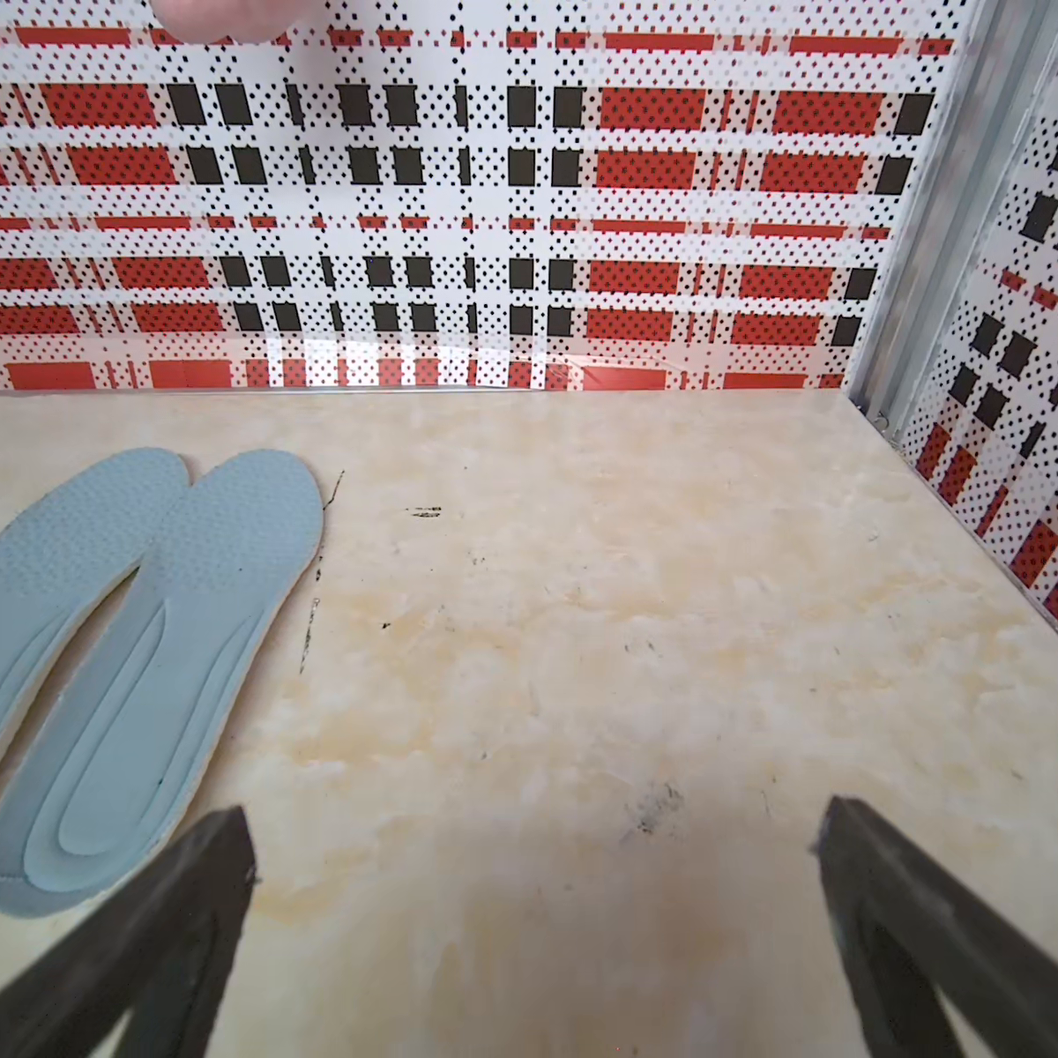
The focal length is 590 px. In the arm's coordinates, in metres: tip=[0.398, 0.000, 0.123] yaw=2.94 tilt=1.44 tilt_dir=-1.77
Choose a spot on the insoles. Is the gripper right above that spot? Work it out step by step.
Insoles: pixel (41, 659)
Going straight down, the gripper lands: below the picture
Gap right in the picture: about -0.215 m
Gap up in the picture: about 0.131 m
Picture right, in the arm's axes = (cos(yaw), sin(yaw)) = (cos(2.94), sin(2.94)) = (-0.980, 0.200)
Picture up, in the arm's axes = (-sin(yaw), cos(yaw)) = (-0.200, -0.980)
Move = gap right * picture right + gap up * picture up = -0.215 * (-0.980, 0.200) + 0.131 * (-0.200, -0.980) = (0.184, -0.171) m
Goal = tip + move = (0.398, 0.000) + (0.184, -0.171) = (0.582, -0.171) m
Length of the move = sqrt(0.184^2 + (-0.171)^2) = 0.251 m
Lined up (within 0.02 m)? 0.251 >= 0.02, so no
